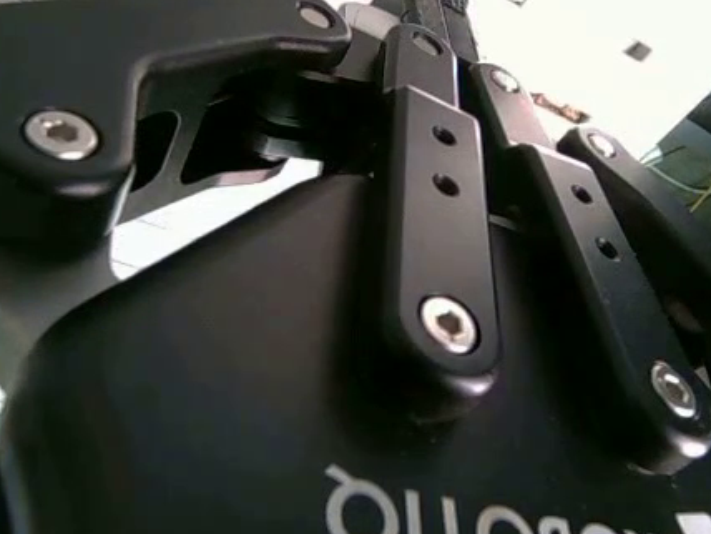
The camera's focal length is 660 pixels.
the spot at pixel (142,87) distance to camera:
3 in.
the spot at pixel (238,227) distance to camera:
3 in.
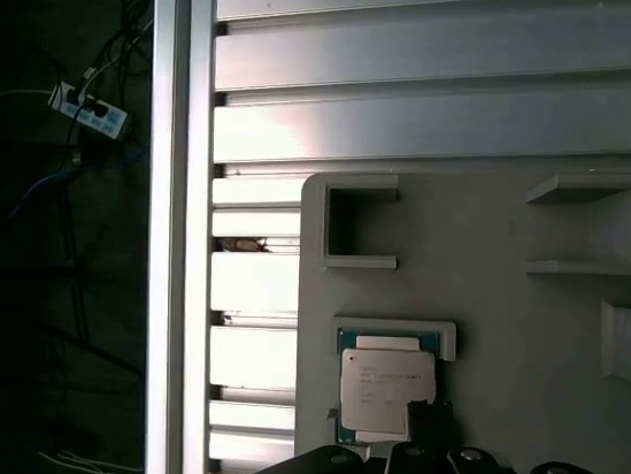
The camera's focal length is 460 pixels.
the spot at pixel (247,458) distance to camera:
9 in.
the spot at pixel (500,426) distance to camera:
8 in.
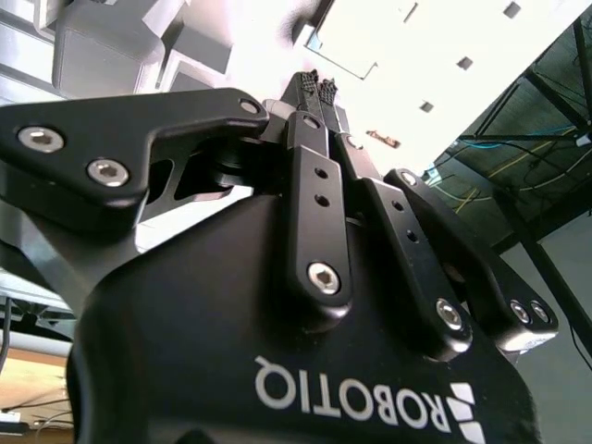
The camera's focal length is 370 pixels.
the spot at pixel (414,230) distance to camera:
4 in.
the spot at pixel (308,35) distance to camera:
9 in.
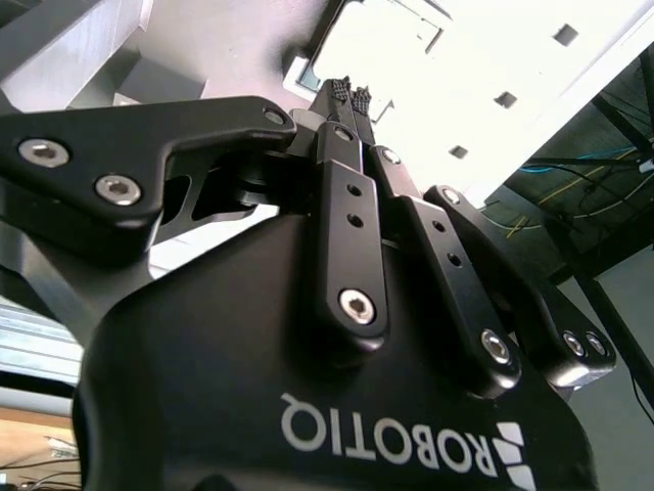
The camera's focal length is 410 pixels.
the spot at pixel (633,279) distance to camera:
44 in.
the spot at pixel (181,298) distance to camera:
3 in.
